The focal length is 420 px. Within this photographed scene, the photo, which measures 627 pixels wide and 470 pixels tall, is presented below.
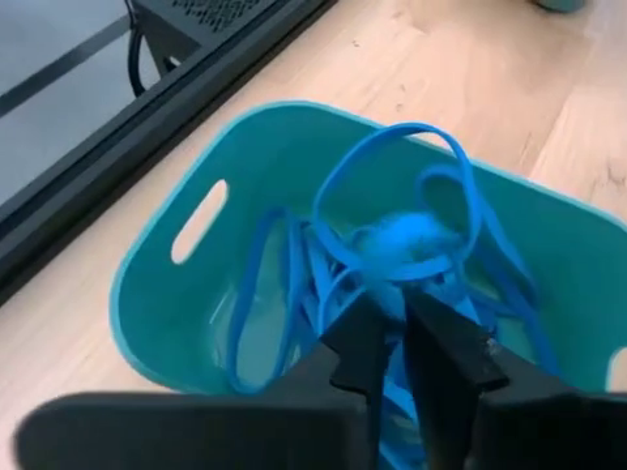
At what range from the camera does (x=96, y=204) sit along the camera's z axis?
195 mm

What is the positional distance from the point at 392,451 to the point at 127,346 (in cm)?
8.0

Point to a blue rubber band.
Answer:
[392,196]

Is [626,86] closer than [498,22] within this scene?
Yes

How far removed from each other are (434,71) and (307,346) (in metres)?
0.183

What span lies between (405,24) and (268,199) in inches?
6.82

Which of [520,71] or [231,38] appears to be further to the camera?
[520,71]

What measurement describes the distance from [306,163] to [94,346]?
4.26 inches

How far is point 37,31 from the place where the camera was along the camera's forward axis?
5.131 ft

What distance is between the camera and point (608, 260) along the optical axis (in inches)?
5.32

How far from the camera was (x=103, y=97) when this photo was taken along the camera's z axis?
1401mm

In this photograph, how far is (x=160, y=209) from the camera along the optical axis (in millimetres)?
130

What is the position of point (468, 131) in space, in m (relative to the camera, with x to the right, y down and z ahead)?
(0.086, -0.058, 0.228)

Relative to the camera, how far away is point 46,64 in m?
1.484

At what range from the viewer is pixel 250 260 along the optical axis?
7.00 inches

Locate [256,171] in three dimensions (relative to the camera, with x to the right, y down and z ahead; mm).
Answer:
(-21, -24, 164)

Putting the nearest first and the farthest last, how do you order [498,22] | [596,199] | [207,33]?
[596,199] → [498,22] → [207,33]

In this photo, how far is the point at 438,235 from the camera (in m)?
0.150
